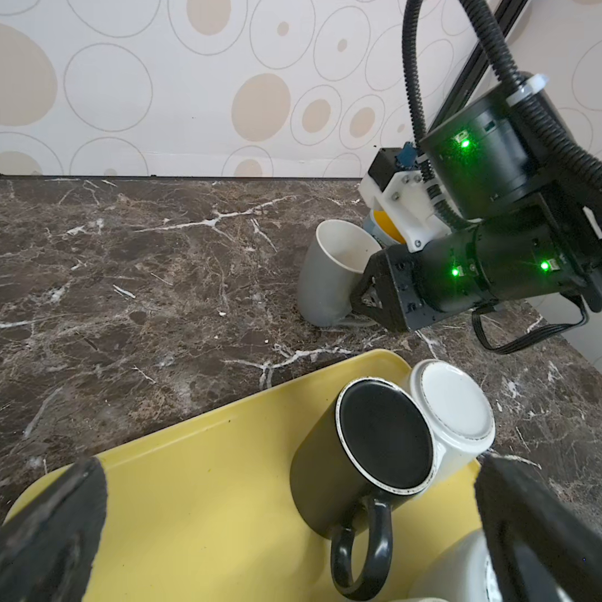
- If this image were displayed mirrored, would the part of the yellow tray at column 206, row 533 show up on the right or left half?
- Right.
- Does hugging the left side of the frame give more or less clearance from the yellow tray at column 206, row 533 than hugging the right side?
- Less.
